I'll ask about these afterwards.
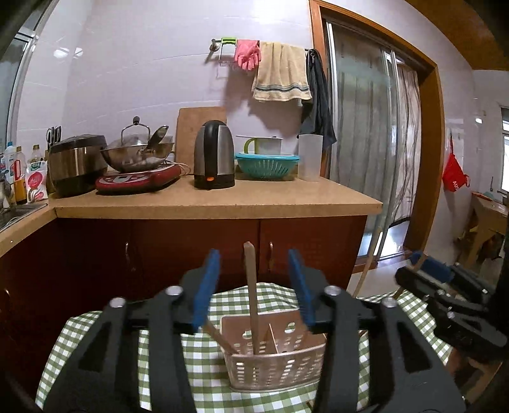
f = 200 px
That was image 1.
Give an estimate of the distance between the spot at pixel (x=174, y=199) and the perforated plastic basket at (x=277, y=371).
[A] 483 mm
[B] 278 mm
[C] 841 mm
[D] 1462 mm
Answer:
A
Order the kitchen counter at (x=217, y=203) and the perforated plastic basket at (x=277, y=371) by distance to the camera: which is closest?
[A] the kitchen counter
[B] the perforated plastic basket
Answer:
B
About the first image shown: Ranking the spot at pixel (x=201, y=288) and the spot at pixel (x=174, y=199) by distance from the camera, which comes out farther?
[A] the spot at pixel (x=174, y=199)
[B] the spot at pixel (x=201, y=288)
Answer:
A
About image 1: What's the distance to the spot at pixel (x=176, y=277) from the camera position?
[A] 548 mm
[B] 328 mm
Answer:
A
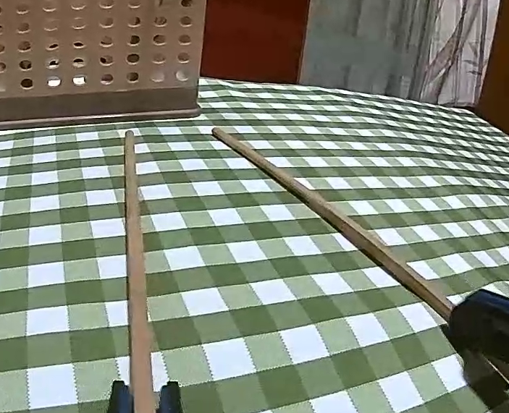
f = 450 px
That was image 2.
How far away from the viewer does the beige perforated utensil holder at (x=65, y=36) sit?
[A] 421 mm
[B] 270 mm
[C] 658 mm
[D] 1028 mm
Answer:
B
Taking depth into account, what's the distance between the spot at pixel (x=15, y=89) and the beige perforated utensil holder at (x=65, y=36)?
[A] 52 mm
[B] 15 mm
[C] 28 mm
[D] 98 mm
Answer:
A
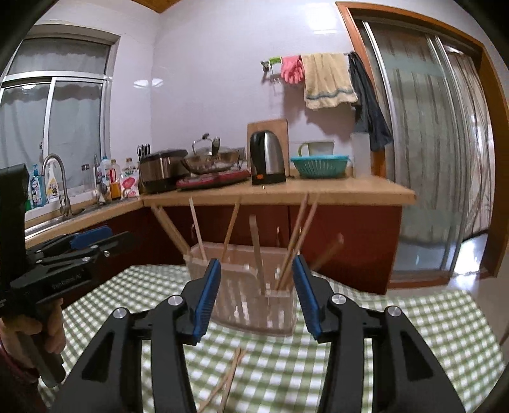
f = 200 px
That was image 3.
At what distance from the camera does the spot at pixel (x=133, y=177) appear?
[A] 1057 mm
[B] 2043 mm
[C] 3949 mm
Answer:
A
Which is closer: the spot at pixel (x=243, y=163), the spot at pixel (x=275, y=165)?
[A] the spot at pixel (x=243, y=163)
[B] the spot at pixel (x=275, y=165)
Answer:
B
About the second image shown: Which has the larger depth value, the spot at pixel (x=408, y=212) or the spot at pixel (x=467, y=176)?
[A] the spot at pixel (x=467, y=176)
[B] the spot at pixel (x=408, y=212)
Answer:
A
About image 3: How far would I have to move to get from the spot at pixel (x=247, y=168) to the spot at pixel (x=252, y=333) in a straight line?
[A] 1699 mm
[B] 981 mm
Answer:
B
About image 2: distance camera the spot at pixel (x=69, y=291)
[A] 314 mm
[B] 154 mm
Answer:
B
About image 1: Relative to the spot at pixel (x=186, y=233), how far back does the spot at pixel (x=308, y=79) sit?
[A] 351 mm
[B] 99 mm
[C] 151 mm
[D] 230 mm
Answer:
A
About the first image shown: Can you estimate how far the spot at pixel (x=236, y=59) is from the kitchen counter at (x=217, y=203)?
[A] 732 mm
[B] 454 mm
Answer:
A
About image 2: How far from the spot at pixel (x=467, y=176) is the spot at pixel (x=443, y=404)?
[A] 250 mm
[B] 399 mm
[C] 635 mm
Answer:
A
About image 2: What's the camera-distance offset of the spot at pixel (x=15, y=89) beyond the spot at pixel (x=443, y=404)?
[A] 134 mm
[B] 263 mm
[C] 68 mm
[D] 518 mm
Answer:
A
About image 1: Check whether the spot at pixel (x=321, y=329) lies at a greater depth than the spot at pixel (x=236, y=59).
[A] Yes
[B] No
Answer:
B
